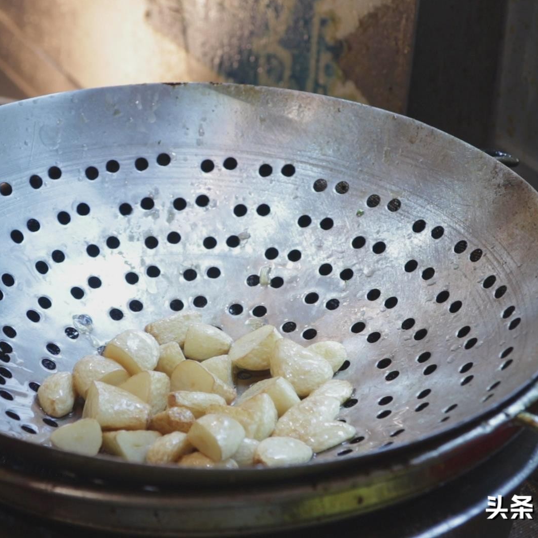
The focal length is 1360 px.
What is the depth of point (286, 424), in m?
0.483
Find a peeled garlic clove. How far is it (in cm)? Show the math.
Pixel: (115, 408)
Edges: (86, 397), (146, 419)
Span in the image = sqrt((146 - 86)^2 + (419 - 397)^2) = 64 px
Real span: about 2.3 cm
Distance from the camera = focal length * real span / span in the image = 1360 * 2.3 / 64 = 48.9 cm
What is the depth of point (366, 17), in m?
0.696
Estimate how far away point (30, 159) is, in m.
0.538
